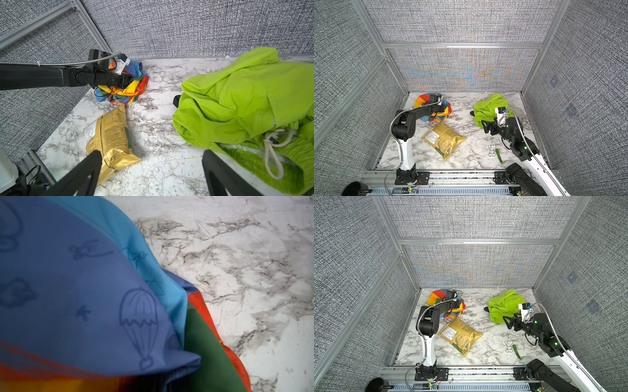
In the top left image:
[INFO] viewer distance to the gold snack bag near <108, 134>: 37 cm
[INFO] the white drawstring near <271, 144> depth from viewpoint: 21 cm
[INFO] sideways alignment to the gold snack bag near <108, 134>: left: 15 cm
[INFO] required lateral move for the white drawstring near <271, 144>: right
